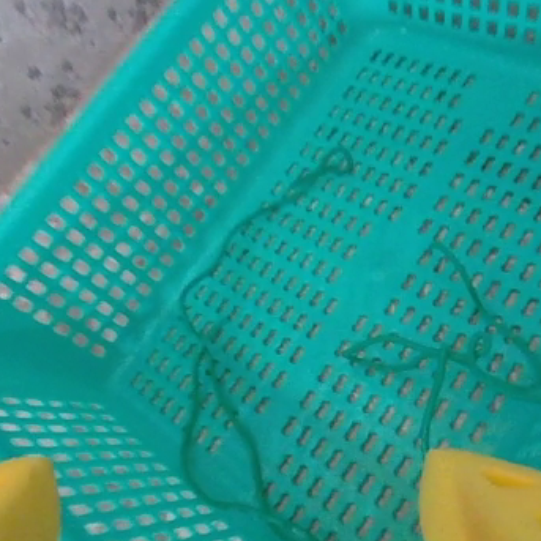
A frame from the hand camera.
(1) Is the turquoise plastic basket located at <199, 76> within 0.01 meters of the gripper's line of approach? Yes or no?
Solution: no
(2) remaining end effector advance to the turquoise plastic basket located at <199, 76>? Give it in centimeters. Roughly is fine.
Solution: Looks like 27 centimeters.
